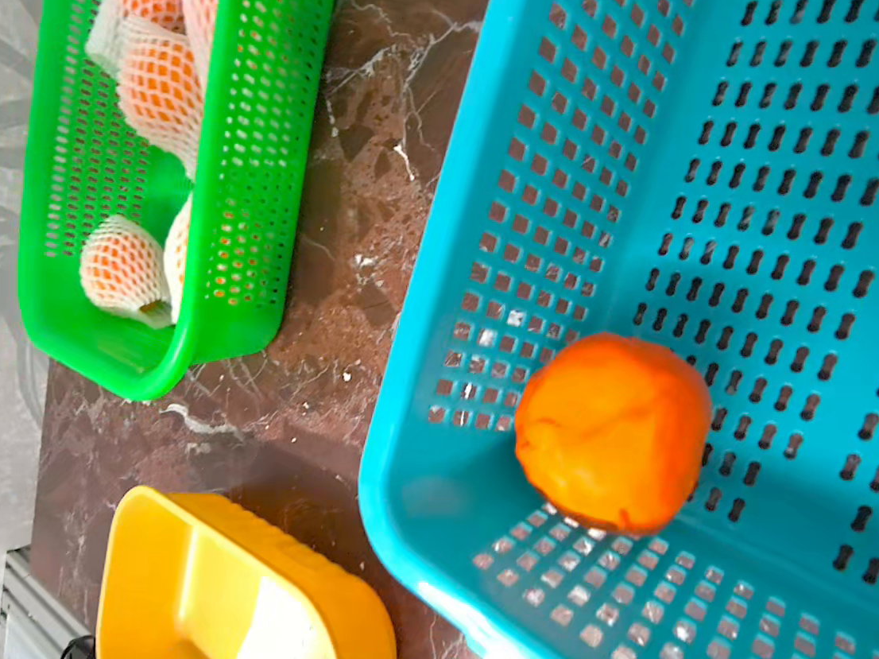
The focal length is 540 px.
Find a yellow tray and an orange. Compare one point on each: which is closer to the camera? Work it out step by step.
Yellow tray: pixel (192, 556), depth ~ 43.5 cm
Orange: pixel (611, 423), depth ~ 18.6 cm
Compare the depths: 18.6 < 43.5
Closer: orange
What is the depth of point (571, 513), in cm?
20.1
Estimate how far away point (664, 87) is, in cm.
22.9
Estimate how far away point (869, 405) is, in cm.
19.5
